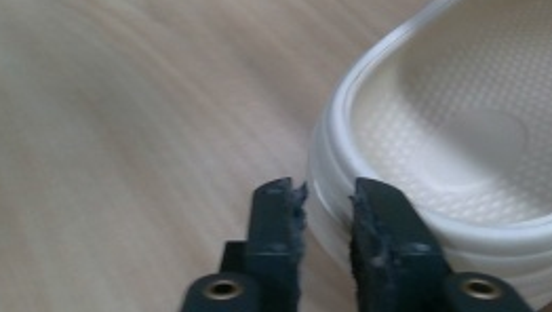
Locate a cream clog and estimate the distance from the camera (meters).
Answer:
(517, 140), 0.167 meters

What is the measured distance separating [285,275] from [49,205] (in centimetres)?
14.5

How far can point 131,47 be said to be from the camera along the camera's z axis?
245mm

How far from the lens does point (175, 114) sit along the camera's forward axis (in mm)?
212

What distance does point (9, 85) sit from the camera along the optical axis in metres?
0.23

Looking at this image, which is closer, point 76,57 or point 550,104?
point 550,104

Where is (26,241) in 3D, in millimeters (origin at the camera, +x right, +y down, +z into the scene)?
(-96, 33, 177)

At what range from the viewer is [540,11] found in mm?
203

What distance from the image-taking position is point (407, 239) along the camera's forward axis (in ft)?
0.25

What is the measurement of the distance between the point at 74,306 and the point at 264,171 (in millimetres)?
86

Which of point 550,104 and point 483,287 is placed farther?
point 550,104

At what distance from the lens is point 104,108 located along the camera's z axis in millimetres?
219

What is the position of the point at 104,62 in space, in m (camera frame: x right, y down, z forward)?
(-0.087, -0.047, 0.240)

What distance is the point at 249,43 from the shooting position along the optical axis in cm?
24.0

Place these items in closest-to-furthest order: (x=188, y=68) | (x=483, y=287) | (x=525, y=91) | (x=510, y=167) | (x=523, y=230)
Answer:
(x=483, y=287) < (x=523, y=230) < (x=510, y=167) < (x=525, y=91) < (x=188, y=68)

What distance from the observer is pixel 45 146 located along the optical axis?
0.21 metres

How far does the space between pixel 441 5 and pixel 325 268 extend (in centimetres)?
10.9

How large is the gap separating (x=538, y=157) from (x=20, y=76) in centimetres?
23.9
